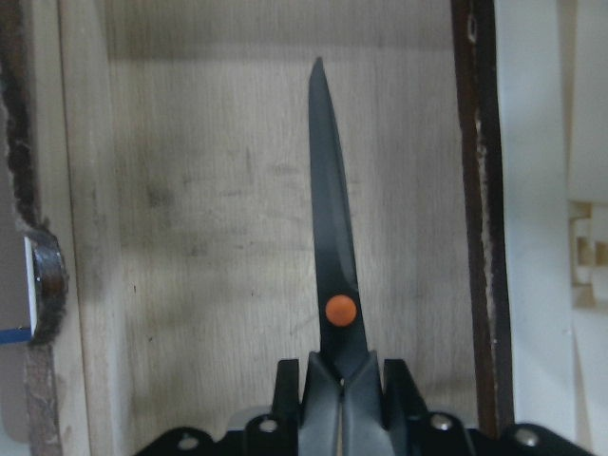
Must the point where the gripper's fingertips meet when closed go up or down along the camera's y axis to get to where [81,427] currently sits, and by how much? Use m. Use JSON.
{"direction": "down", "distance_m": 0.020}

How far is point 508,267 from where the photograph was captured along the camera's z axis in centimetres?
16.6

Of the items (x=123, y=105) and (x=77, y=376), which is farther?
(x=123, y=105)

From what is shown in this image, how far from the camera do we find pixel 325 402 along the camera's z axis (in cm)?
14.6

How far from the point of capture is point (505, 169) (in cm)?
16.3

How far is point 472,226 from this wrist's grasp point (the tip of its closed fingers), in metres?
0.08

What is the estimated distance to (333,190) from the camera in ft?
0.48

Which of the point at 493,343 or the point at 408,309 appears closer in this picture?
the point at 493,343

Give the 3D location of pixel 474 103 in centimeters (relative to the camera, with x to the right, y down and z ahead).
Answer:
(6.2, -4.6, 16.3)

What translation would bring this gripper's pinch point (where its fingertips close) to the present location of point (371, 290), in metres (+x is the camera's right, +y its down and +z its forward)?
(0.024, -0.023, 0.086)

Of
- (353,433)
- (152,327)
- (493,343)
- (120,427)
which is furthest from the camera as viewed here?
(152,327)

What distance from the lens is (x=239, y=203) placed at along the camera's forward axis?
23.1cm

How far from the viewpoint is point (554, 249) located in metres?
0.15

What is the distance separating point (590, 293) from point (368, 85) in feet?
0.50

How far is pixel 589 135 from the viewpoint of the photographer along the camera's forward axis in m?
0.13

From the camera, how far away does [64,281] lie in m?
0.17

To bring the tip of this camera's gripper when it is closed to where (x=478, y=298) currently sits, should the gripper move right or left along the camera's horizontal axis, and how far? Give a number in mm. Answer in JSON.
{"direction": "right", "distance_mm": 55}

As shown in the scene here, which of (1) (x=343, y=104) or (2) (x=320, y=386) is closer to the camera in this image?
(2) (x=320, y=386)

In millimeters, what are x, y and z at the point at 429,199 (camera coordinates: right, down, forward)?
(69, -16, 251)

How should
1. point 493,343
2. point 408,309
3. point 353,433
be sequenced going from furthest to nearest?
point 408,309, point 493,343, point 353,433

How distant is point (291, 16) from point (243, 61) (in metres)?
0.04

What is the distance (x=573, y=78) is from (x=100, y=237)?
0.18 metres

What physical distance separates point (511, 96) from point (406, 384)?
10.7cm

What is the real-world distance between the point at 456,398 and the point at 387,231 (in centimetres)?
11.0

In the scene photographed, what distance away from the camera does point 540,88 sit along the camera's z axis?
0.482 ft

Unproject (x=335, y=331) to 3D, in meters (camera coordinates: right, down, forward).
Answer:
(0.009, 0.035, 0.147)

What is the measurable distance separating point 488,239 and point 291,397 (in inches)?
3.69
